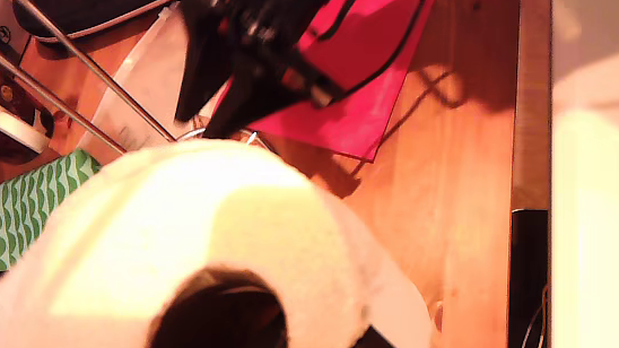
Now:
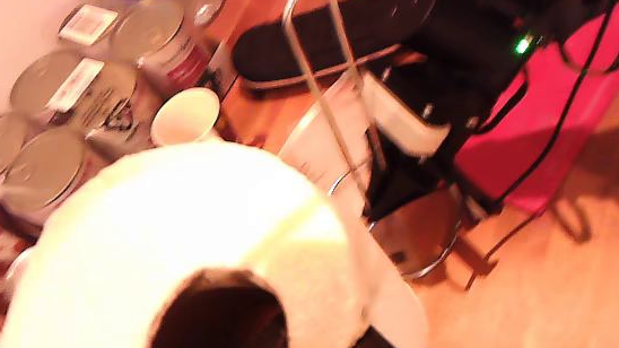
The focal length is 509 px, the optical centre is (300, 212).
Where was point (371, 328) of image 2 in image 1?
on the gripper
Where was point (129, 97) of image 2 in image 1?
out of view
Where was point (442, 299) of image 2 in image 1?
hidden
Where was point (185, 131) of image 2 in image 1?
out of view
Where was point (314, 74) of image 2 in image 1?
[118, 15]
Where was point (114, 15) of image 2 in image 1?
out of view
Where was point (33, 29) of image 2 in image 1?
out of view
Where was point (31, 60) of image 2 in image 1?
out of view
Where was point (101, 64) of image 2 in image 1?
out of view
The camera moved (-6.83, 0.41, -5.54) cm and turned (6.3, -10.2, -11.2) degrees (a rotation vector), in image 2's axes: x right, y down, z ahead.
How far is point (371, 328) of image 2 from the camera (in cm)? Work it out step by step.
Same point in image 1: it moves with the camera, so can't triangulate
Depth ≈ 11.4 cm
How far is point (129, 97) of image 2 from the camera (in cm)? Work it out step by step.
Same point in image 1: out of view, so can't triangulate
Depth ≈ 55.9 cm
